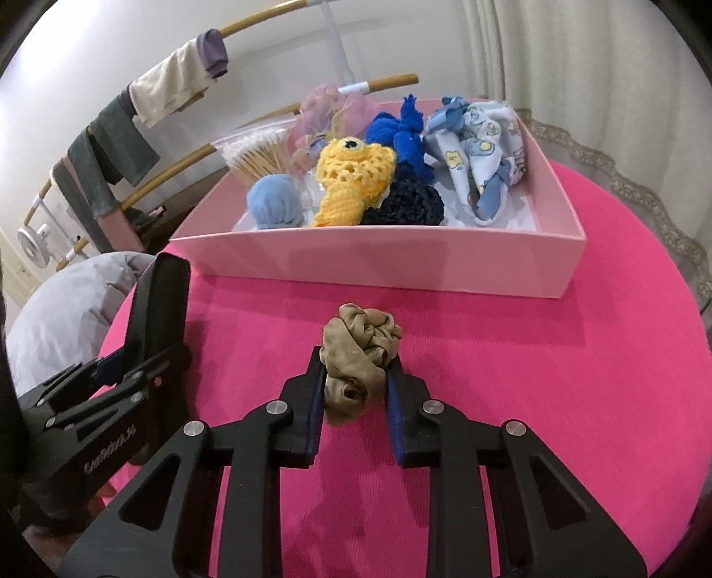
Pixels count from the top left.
Operator: Looking at this photo, what's the depth of the point at (277, 227)? Answer in millimetres. Answer in JSON.
Robot: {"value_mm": 201}
Operator: closer to camera: the point at (446, 351) or the point at (232, 316)? Answer in JSON.
Robot: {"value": "point at (446, 351)"}
Operator: From the camera's viewpoint, is the point at (532, 226) closer in than the point at (414, 369)? Answer in JSON.
Robot: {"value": false}
Operator: 89 millimetres: is the point at (345, 298) farther than that from the camera? Answer in JSON.
Robot: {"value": true}
Operator: In three-dimensional space, how far apart are the point at (414, 369) and the point at (524, 208)? Answer in millimetres. Answer in JSON.
Robot: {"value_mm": 149}
Operator: From where this photo was taken, how far away is the point at (524, 208)? Answer in millimetres. Answer in JSON.
Robot: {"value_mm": 174}
Operator: How far are the point at (232, 316) and the point at (277, 227) from each other? Answer in millimetres. Answer in JSON.
Robot: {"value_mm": 75}
